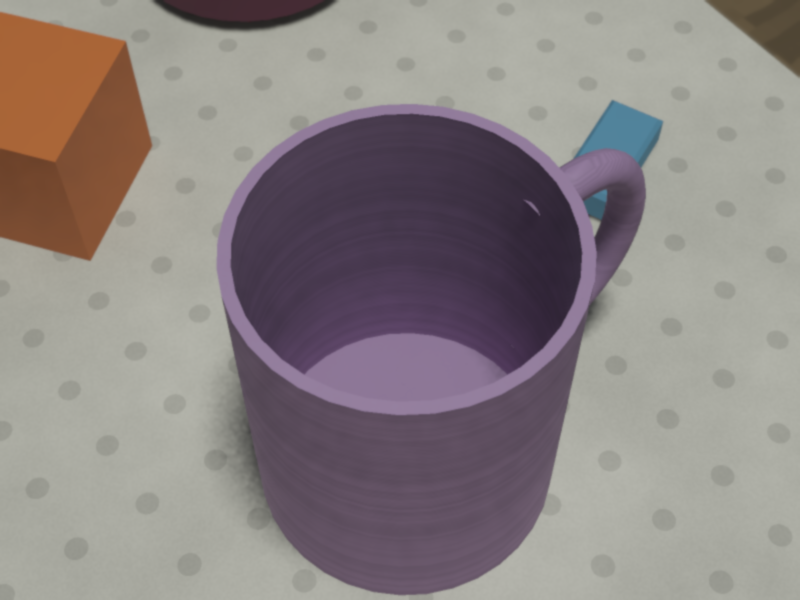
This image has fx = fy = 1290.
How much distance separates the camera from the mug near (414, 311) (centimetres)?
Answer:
Roughly 36.7 cm.
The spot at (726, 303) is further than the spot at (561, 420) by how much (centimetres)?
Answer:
Roughly 8.0 cm.
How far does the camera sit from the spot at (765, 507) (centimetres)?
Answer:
Roughly 35.1 cm.
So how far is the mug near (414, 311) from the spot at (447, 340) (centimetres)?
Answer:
Roughly 1.6 cm.
